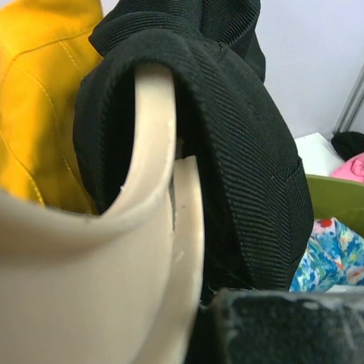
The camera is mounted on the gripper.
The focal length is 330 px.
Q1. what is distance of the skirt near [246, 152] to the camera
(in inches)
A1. 3.3 in

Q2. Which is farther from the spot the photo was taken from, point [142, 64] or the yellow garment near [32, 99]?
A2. the yellow garment near [32, 99]

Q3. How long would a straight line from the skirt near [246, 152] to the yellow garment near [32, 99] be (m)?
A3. 0.183 m

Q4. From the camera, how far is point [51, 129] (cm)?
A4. 22.9 cm

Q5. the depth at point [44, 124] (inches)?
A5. 8.9 in

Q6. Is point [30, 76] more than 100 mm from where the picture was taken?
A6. yep

